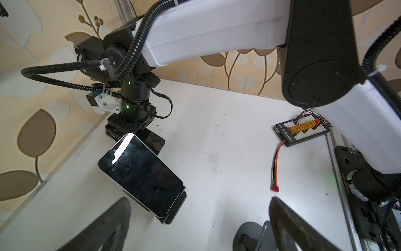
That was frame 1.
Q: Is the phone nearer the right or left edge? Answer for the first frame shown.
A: Left
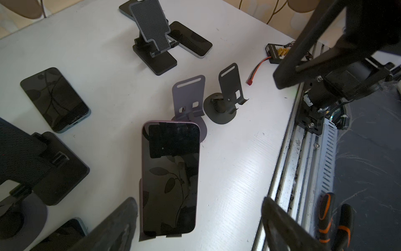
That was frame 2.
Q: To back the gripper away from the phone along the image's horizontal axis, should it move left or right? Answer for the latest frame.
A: Right
